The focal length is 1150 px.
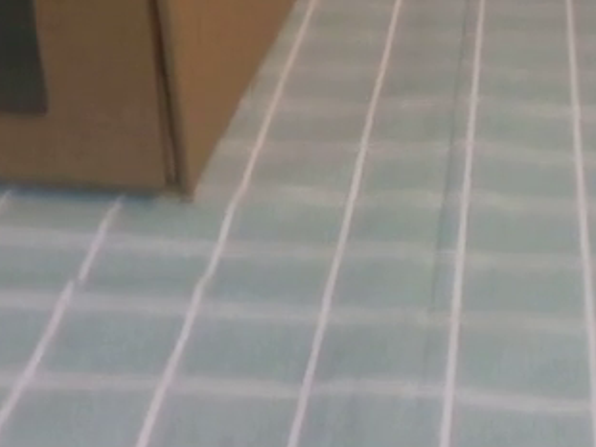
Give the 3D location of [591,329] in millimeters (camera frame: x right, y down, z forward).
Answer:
(103, 37, 400)

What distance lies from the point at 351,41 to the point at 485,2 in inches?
3.45

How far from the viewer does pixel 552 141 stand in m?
0.512

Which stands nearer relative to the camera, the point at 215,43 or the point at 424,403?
the point at 424,403

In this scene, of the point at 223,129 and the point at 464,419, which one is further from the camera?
the point at 223,129

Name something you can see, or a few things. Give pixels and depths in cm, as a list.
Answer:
- box (79, 0): 44.8 cm

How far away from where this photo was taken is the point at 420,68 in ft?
1.901

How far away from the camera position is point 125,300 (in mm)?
431

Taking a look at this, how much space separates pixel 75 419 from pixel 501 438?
13.6 cm

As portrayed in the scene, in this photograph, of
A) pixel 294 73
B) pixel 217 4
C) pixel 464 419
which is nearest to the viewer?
pixel 464 419

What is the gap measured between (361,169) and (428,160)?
3.0cm

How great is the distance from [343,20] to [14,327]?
28.5 centimetres

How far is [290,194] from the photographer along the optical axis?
485mm

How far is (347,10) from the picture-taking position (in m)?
0.641

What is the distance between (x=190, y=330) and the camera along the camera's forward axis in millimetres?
413

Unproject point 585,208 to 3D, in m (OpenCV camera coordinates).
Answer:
(0.117, -0.006, 0.464)

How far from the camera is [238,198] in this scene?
486mm

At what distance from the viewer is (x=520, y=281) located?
1.395 feet
